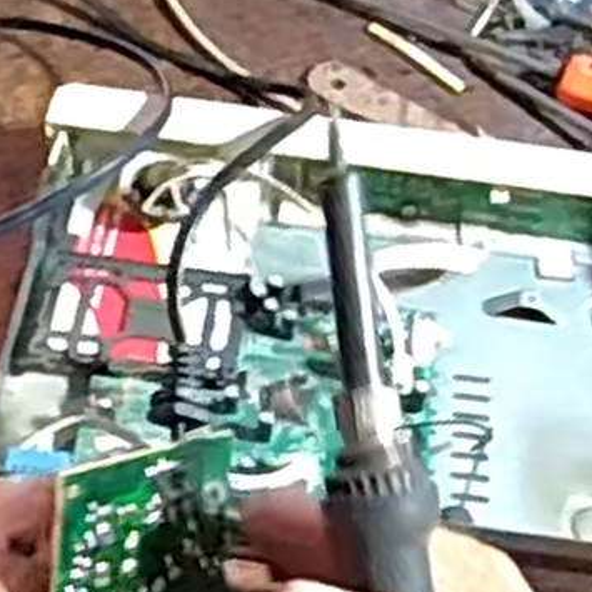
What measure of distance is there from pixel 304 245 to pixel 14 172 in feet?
0.35

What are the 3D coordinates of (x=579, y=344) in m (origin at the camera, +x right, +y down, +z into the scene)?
(0.095, 0.016, 0.431)

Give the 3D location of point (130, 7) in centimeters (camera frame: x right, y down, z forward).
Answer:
(-6.6, -11.5, 50.8)

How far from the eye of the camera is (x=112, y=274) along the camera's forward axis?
415 millimetres

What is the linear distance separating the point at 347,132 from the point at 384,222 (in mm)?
39

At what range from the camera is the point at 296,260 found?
1.408 ft

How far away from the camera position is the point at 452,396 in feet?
1.35

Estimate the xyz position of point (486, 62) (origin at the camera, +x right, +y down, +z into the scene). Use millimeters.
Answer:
(76, -93, 503)

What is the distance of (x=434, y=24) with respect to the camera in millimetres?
517

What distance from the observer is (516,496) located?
0.39 metres

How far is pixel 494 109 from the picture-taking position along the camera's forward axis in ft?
1.61

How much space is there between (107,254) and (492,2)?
0.21 meters

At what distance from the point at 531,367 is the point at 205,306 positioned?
108 millimetres

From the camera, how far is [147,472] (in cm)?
26.7

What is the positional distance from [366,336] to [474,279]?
190 millimetres

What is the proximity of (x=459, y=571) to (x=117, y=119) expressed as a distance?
0.21m

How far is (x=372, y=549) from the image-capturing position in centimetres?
24.8

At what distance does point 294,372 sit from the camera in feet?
1.32
